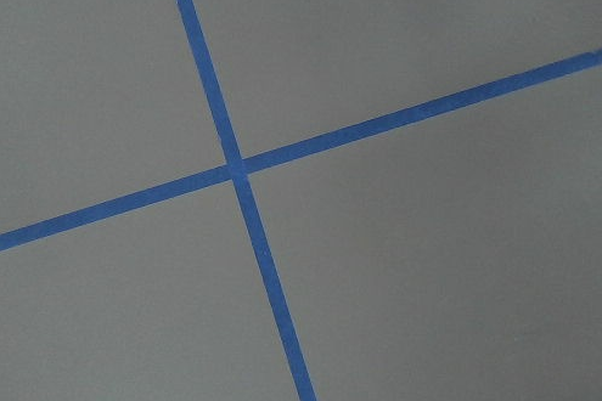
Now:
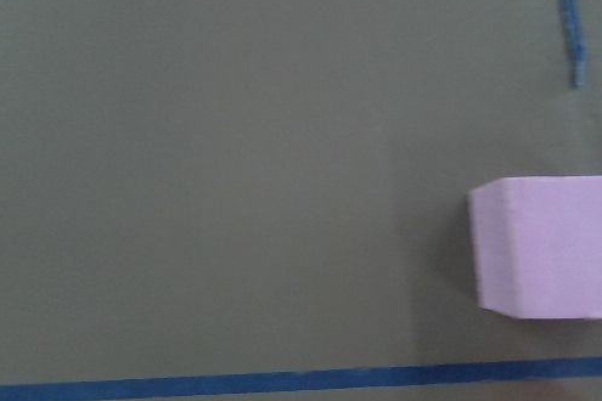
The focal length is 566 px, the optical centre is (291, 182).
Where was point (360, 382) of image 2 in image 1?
out of view
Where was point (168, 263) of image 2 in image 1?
out of view
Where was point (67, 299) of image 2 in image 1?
[389, 42]
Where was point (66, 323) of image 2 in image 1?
[394, 62]
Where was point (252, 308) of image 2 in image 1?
[544, 9]
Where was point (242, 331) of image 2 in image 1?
[541, 30]
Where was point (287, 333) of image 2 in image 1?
[578, 22]
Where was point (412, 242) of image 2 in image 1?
out of view
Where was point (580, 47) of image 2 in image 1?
out of view
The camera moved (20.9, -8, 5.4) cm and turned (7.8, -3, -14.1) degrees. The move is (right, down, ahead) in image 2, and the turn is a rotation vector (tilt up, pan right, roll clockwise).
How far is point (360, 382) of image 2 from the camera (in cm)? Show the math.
In image 1: out of view, so can't triangulate
Depth ≈ 28.4 cm
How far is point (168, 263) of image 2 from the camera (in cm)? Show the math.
In image 1: out of view, so can't triangulate
Depth ≈ 29.6 cm
